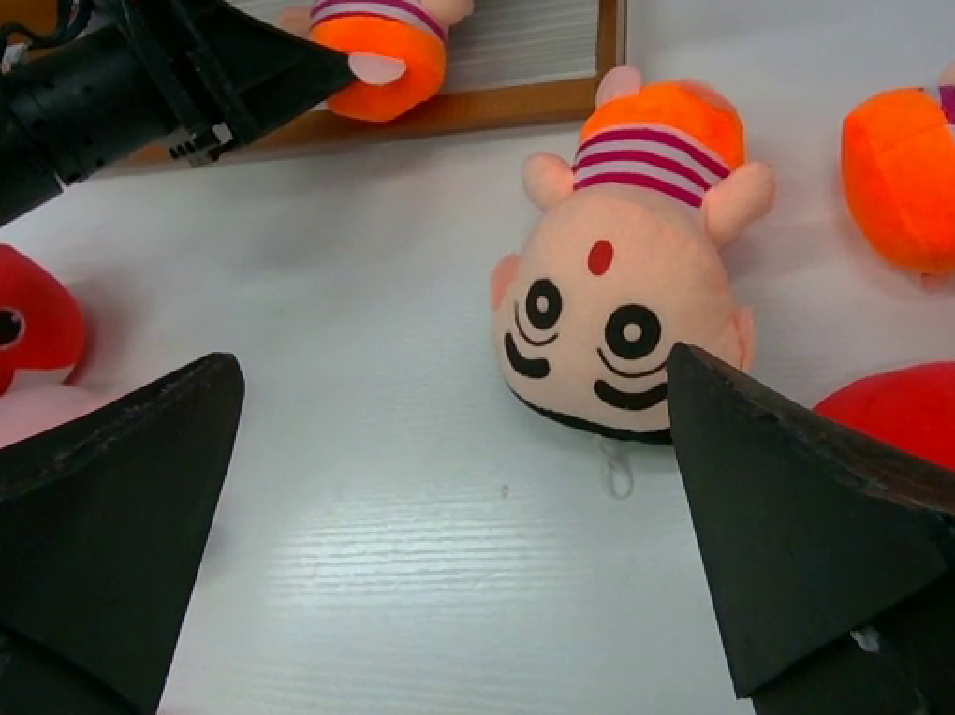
Starting at the orange-footed doll at pixel column 954, row 167 in the picture, which direction, right or left, leads horizontally to the red shark at pixel column 10, row 330?
Left

On which side should I place a label so it sits over the orange-footed doll at pixel column 954, row 167, left or right?
Right

Suppose the red shark at pixel column 10, row 330 gets bumped leftward in the photo. Does that move it toward the centre?
No

With y measured downward from the top of the image, whose center has the lower y number, the orange-footed doll at pixel column 954, row 167 or the red shark at pixel column 10, row 330?
The orange-footed doll

